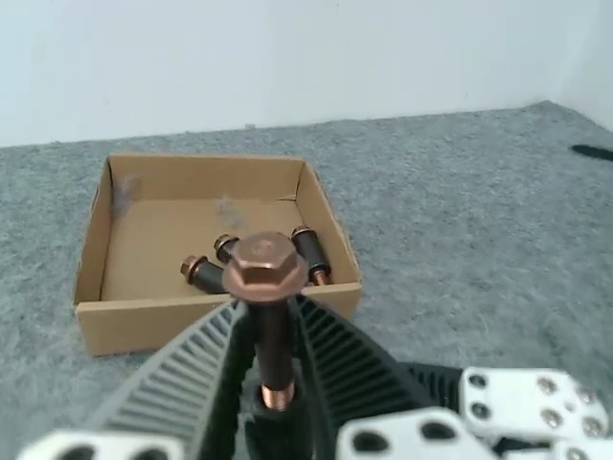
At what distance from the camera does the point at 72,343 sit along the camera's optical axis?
232 millimetres

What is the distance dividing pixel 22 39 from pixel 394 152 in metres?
0.352

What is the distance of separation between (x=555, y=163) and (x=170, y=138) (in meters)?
0.424

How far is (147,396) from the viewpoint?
8.4 centimetres

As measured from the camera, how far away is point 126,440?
0.072 m

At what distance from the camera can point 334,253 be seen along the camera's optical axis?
0.300m

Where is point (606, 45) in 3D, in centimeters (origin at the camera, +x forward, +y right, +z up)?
(56.0, 39.1, 24.4)

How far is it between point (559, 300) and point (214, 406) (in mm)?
323

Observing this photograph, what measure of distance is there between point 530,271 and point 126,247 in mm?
311

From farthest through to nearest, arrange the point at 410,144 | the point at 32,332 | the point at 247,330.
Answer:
the point at 410,144 > the point at 32,332 > the point at 247,330

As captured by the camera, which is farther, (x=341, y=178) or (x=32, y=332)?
(x=341, y=178)

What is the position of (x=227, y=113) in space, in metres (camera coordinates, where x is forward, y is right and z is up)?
(0.450, -0.083, 0.124)

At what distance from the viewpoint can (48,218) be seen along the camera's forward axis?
304mm

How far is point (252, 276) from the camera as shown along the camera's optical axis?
10.5 centimetres

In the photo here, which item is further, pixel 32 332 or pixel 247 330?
pixel 32 332

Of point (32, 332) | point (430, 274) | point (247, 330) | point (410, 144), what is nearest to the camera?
point (247, 330)

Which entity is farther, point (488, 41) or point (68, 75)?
point (488, 41)

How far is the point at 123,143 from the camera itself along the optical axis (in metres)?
0.416

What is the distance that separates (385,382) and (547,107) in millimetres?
647

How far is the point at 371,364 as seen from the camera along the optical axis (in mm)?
92

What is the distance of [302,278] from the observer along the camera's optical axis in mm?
110

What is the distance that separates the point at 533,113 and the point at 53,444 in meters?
0.659

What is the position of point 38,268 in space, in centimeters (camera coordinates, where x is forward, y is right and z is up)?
(26.9, -16.6, -2.2)
